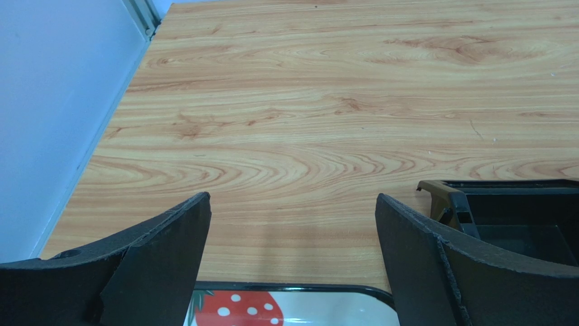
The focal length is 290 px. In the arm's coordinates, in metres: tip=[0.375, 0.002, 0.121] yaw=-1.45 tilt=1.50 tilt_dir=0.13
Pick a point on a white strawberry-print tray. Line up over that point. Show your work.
White strawberry-print tray: at (282, 304)
Spot straight below the gripper: (308, 267)
Error right in the image ≈ -0.019 m
Error up in the image ≈ -0.029 m
Image right, in the arm's axes = (cos(yaw), sin(yaw)) = (cos(-1.45), sin(-1.45)) = (0.121, -0.993)
Image up, in the arm's axes = (-sin(yaw), cos(yaw)) = (0.993, 0.121)
Move = error right × image right + error up × image up = -0.019 × (0.121, -0.993) + (-0.029) × (0.993, 0.121) = (-0.031, 0.015) m
Goal = tip + move = (0.375, 0.002) + (-0.031, 0.015) = (0.344, 0.017) m
Distance to move = √((-0.031)² + 0.015²) = 0.034 m
Lined up to begin with (within 0.02 m)? 0.034 ≥ 0.02, so no
